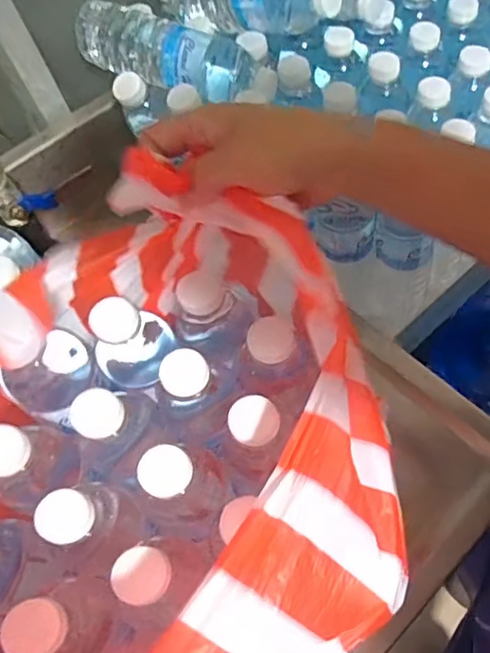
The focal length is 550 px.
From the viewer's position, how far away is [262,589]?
0.235m

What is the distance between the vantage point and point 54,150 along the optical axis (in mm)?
681

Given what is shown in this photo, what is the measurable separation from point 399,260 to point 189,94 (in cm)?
25.7

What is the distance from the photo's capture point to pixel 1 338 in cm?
31.4

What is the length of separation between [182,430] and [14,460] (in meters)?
0.113

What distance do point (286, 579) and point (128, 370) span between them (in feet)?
0.756

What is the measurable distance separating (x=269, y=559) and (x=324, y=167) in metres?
0.218

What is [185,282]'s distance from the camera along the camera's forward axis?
39.3cm

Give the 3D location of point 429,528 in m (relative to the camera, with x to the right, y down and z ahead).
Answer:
(0.178, 0.194, 0.476)

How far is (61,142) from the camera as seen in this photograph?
2.237ft

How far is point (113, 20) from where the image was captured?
0.621 m

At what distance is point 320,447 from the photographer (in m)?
0.270

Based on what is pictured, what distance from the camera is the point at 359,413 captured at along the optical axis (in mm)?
303

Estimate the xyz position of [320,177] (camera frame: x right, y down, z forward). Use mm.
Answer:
(49, -85, 331)

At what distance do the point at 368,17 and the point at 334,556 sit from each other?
21.45 inches

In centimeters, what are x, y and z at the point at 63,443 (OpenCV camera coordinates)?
(-12.0, 8.6, 40.6)

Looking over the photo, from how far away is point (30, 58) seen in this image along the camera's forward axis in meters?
0.659
